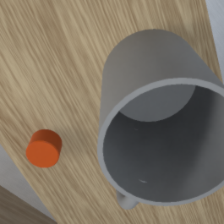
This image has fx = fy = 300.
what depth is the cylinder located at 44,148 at Roughly 25.5 centimetres.
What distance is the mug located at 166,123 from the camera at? Depth: 25.5 centimetres.
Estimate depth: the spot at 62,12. I'd say 22.8 centimetres.
